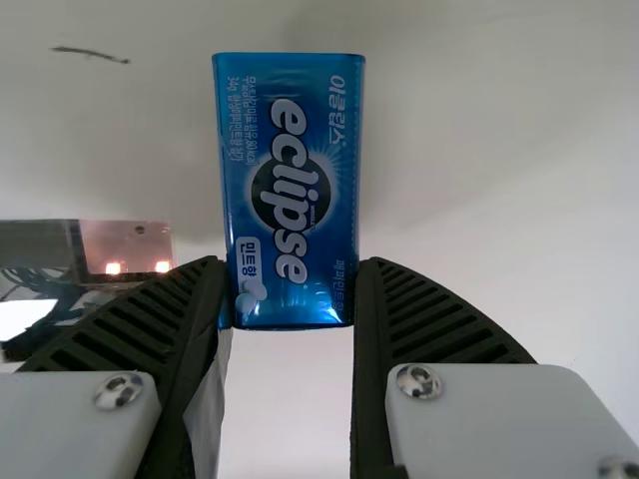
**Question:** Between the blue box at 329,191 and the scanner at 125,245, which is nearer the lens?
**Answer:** The blue box

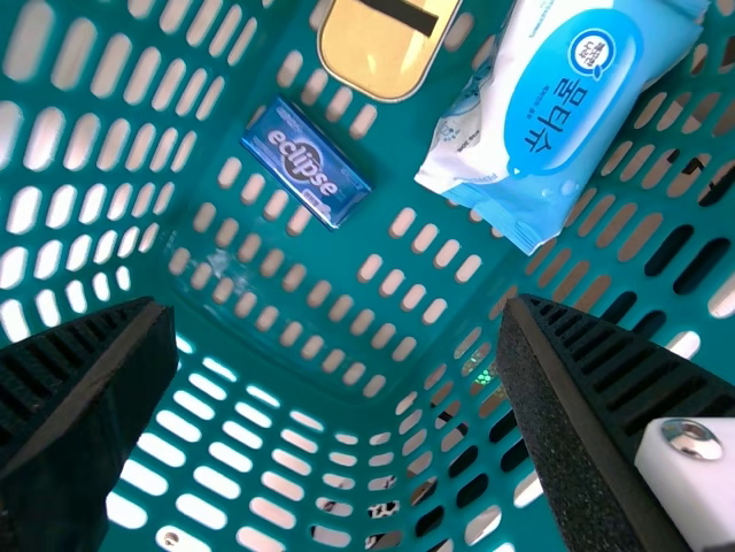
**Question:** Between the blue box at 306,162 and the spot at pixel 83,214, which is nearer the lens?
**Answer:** The spot at pixel 83,214

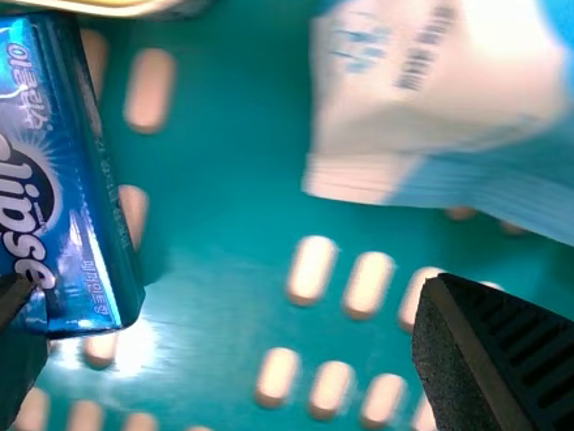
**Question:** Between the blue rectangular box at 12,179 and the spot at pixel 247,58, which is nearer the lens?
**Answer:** The blue rectangular box at 12,179

